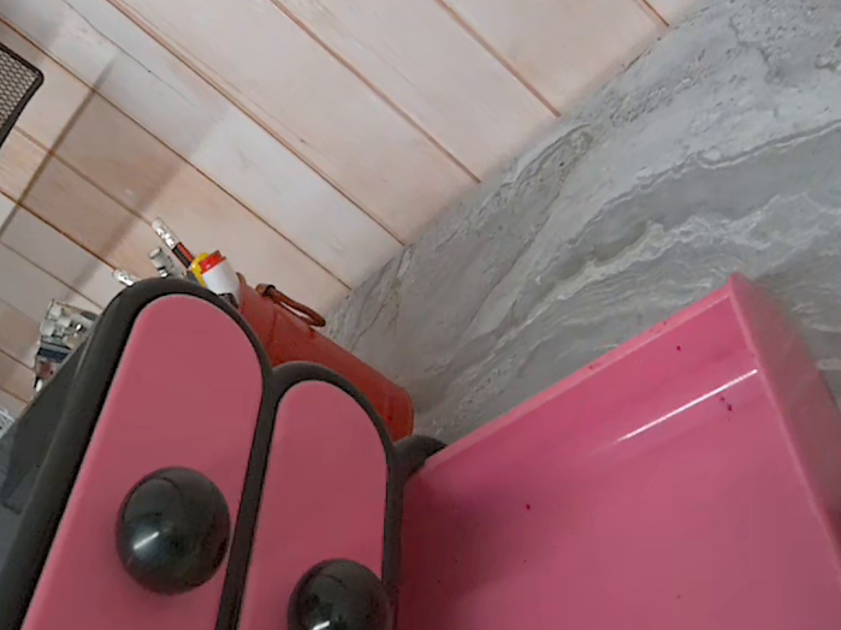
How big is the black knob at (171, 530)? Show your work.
Physical span ≈ 2.9 cm
Endpoints: (118, 530), (230, 530)
Span in the image = 230 − 118 = 112 px
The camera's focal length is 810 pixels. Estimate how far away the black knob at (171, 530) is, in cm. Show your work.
Distance = focal length × physical span / span in the image = 810 × 2.9 / 112 = 21.0 cm
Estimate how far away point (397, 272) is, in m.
0.560
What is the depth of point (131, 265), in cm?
69.8
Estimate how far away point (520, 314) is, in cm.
41.2
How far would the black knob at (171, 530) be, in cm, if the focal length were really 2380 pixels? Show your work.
Distance = focal length × physical span / span in the image = 2380 × 2.9 / 112 = 61.6 cm
